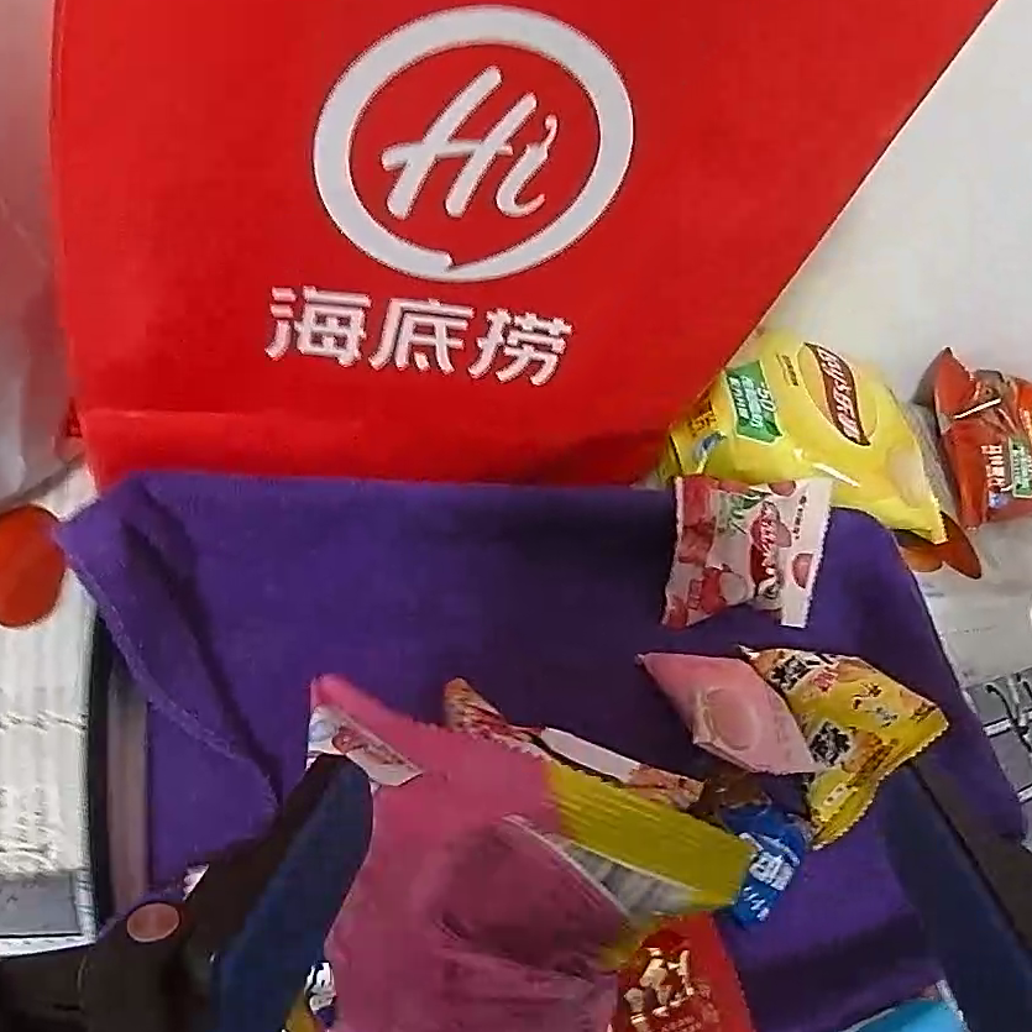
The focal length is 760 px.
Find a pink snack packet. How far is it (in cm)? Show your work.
Pixel: (747, 544)
Opposite edges: (748, 605), (749, 485)
Size in pixels = √((749 − 748)² + (605 − 485)²) = 120 px
Physical size ≈ 4.9 cm
Distance = focal length × physical size / size in pixels = 760 × 4.9 / 120 = 31.0 cm
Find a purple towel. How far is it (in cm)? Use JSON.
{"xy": [231, 593], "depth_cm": 23.4}
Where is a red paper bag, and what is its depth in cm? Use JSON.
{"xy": [478, 47], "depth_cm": 14.7}
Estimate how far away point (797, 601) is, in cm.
33.3
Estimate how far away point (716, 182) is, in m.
0.197
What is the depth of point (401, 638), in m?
0.257
